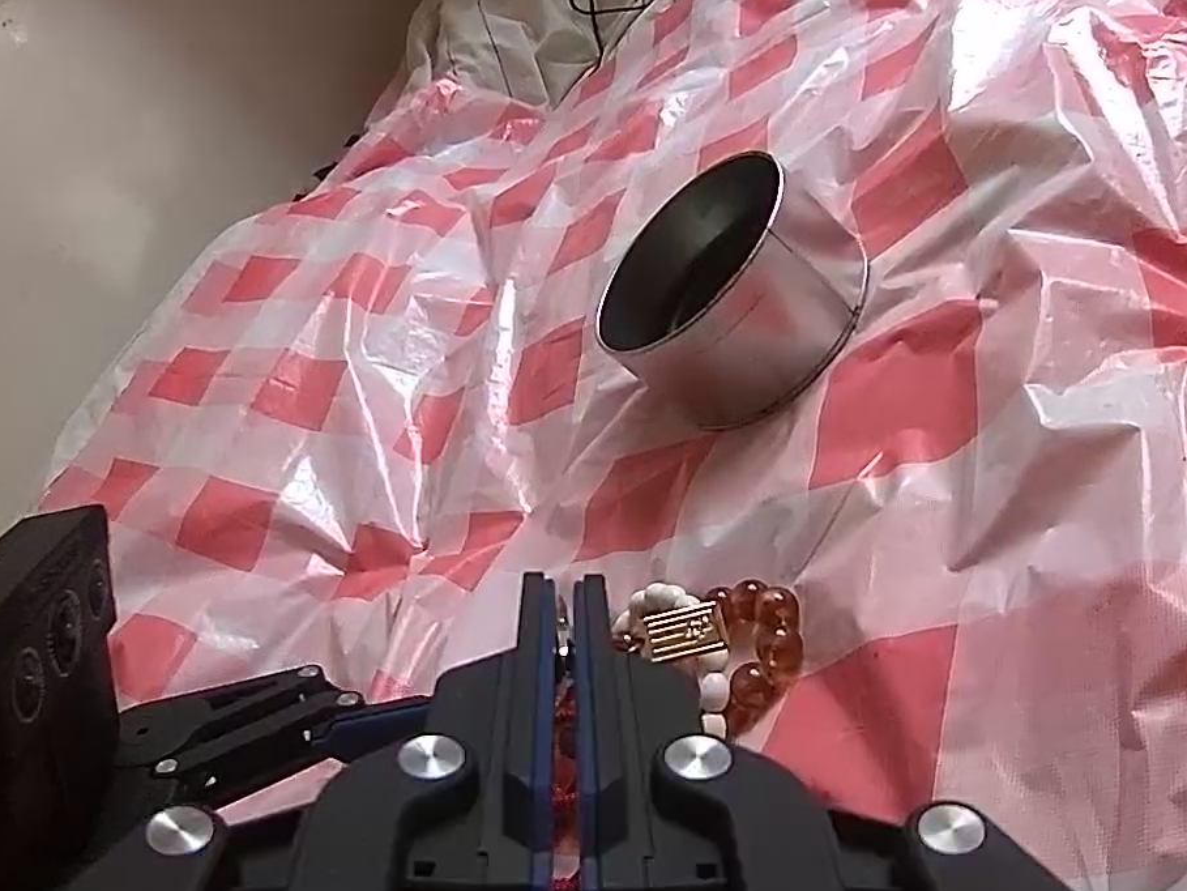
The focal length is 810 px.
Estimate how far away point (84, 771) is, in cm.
16.7
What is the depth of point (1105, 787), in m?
0.099
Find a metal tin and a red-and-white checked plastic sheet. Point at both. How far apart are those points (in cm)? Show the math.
Metal tin: at (730, 303), depth ≈ 25.3 cm
Red-and-white checked plastic sheet: at (1181, 516), depth ≈ 11.5 cm
Gap in the image plane ≈ 8.0 cm
Depth gap = 25.3 - 11.5 = 13.8 cm
Distance = √(gap in the image plane² + depth gap²) = √(8.0² + 13.8²) = 16.0 cm
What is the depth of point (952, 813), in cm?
6.8
